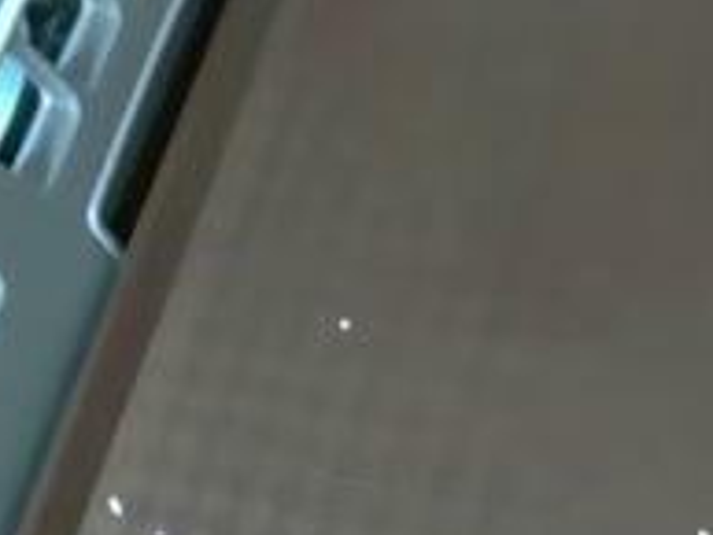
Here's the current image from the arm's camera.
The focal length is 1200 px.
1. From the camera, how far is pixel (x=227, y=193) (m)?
Approx. 0.463 metres.
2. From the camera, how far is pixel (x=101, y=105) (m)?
Approx. 0.441 metres.
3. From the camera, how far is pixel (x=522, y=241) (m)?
Approx. 0.410 metres.
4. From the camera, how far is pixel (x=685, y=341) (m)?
Approx. 0.375 metres.
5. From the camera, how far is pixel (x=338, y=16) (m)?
Approx. 0.481 metres.
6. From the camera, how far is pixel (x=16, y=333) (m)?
Approx. 0.415 metres.
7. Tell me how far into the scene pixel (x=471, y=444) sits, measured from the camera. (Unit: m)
Approx. 0.385 metres.
